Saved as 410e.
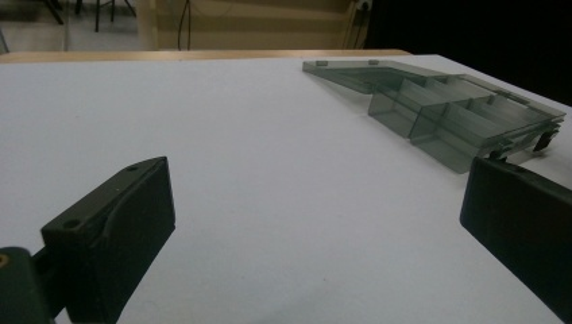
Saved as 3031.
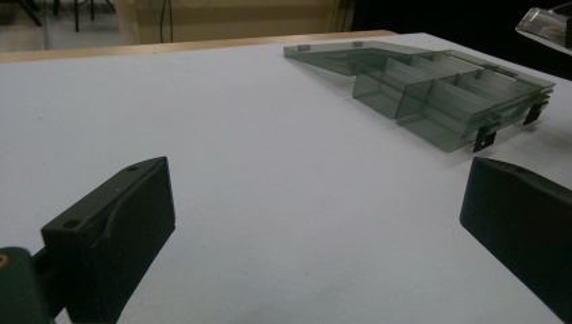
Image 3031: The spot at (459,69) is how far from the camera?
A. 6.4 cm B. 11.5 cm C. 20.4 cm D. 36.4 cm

D. 36.4 cm

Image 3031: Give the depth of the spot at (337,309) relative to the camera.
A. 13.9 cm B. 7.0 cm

A. 13.9 cm

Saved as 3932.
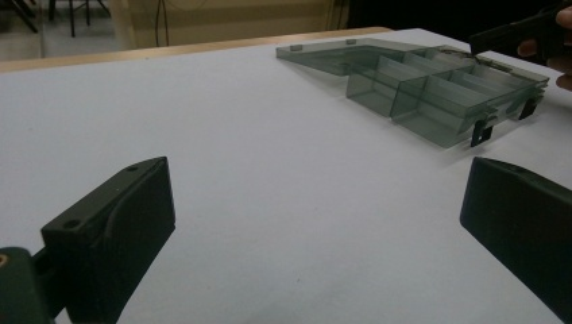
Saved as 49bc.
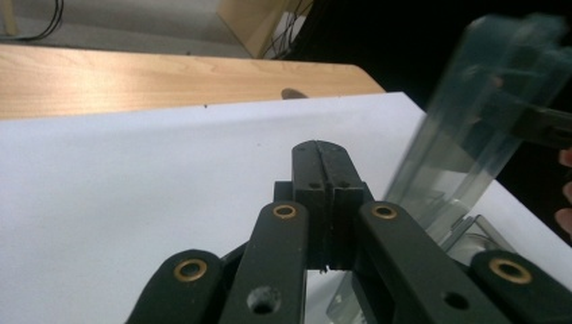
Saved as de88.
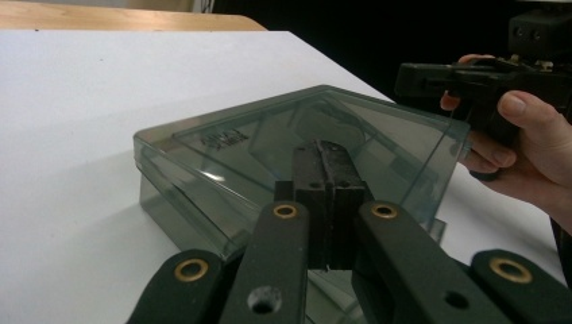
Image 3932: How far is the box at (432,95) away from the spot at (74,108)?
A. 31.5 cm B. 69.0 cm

A. 31.5 cm

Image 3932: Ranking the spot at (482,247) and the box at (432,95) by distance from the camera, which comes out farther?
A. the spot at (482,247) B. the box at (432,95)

B. the box at (432,95)

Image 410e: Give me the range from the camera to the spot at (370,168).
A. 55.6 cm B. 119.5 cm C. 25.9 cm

C. 25.9 cm

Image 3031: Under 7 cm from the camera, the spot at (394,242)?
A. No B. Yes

A. No

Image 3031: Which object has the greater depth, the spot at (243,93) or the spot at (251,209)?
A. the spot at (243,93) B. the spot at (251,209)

A. the spot at (243,93)

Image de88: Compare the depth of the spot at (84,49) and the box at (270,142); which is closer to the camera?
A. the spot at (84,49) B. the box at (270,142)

B. the box at (270,142)

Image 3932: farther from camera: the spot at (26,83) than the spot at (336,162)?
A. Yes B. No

A. Yes

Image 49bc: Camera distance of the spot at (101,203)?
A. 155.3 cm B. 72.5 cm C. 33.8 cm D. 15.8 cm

D. 15.8 cm

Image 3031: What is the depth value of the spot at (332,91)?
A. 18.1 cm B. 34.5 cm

B. 34.5 cm

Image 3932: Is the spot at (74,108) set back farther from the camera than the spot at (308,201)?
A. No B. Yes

B. Yes

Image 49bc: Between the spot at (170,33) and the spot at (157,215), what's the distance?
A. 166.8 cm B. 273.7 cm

A. 166.8 cm

